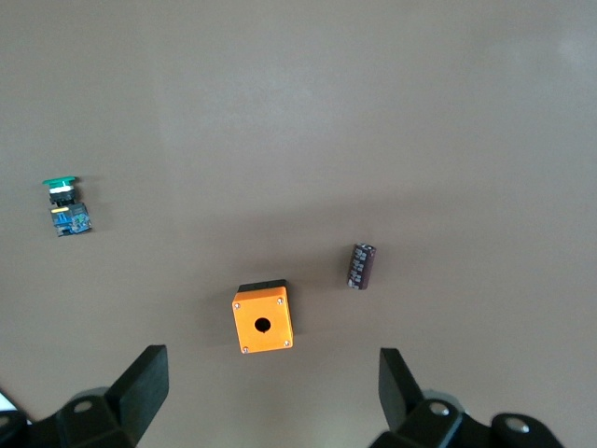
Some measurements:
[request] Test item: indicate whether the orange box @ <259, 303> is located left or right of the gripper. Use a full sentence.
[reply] In the photo, the orange box @ <259, 303> is found to the left of the gripper.
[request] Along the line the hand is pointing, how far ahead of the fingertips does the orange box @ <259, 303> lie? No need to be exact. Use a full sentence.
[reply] The approach depth from the fingertips to the orange box @ <259, 303> is about 31 centimetres.
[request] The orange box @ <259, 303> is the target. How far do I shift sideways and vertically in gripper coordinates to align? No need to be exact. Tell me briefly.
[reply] Move 4 centimetres left and 8 centimetres down.
